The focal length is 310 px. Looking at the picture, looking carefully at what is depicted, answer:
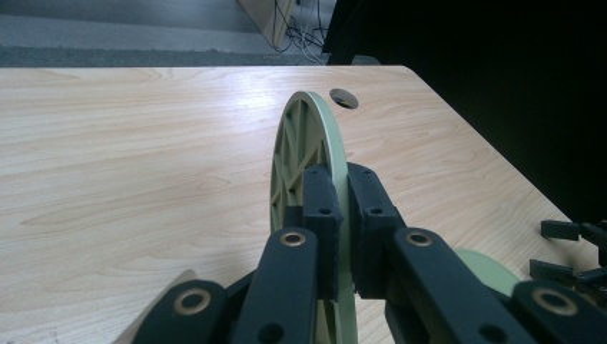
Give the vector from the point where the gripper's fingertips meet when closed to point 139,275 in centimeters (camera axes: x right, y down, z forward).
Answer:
(-13.0, 6.8, 11.3)

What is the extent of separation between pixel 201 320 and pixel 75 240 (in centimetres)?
23.0

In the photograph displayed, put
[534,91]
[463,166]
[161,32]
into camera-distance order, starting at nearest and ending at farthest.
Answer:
[463,166], [534,91], [161,32]

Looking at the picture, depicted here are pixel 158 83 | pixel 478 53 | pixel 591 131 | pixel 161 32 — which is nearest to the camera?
pixel 158 83

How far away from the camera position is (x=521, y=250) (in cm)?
39.7

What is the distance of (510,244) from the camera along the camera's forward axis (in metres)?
0.398

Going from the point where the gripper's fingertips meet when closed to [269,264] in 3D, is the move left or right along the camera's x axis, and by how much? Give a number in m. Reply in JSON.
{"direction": "left", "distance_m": 0.017}

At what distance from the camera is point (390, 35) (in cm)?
140.6

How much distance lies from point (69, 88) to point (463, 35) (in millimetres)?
1140

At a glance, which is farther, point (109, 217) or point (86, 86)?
point (86, 86)

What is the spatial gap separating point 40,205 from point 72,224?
0.093ft

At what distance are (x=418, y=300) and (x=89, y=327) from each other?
22.3 centimetres

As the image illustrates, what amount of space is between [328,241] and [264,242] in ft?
0.686

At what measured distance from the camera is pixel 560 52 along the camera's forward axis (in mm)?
812

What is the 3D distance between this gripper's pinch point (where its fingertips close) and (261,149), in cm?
24.6

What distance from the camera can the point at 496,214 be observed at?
0.429 m

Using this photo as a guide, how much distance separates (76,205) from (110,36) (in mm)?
1392

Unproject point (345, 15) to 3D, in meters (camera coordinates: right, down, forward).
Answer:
(0.194, -0.728, 1.435)

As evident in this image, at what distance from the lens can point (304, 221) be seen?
0.078 metres

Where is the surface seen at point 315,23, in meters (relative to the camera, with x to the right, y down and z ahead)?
(0.073, -0.918, 1.914)

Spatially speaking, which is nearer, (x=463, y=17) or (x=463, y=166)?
(x=463, y=166)

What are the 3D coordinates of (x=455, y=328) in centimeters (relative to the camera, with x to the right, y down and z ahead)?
(2.3, 2.4, 4.7)

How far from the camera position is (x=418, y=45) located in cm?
124.4

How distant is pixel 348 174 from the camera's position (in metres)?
0.101

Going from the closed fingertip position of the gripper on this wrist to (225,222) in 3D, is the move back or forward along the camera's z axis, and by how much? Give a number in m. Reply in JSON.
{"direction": "forward", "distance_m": 0.164}

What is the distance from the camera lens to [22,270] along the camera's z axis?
20.4 cm

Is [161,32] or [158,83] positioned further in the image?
[161,32]
